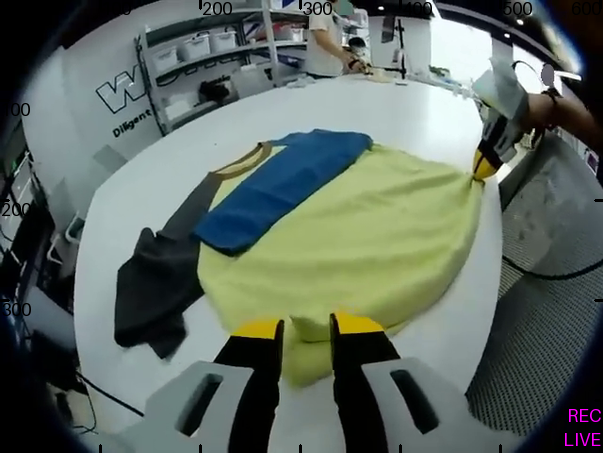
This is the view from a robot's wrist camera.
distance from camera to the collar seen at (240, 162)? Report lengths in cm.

33.2 cm.

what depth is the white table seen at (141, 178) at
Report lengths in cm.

40.7 cm.

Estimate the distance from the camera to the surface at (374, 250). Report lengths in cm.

18.2 cm.

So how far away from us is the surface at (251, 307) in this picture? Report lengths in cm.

15.6 cm.

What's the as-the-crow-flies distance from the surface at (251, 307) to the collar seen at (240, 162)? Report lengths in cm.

26.3 cm.

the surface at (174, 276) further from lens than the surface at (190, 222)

No.

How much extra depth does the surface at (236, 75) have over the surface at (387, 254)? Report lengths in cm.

146.9 cm.

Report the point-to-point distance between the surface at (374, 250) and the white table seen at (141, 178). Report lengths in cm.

59.2 cm.

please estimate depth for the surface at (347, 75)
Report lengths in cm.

135.7 cm.

